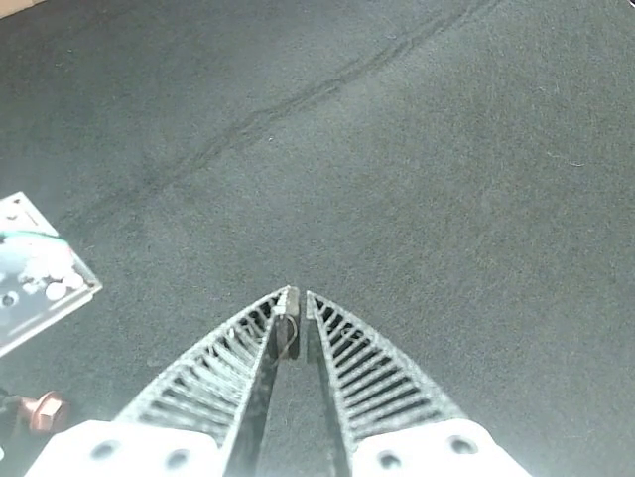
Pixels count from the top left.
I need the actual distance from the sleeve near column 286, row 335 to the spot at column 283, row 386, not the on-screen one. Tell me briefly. My estimate is 13.1 cm.
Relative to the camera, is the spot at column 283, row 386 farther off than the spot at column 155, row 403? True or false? True
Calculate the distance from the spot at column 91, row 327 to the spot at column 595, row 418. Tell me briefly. My estimate is 27.7 cm.
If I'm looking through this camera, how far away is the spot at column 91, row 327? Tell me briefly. 24.7 cm, roughly.
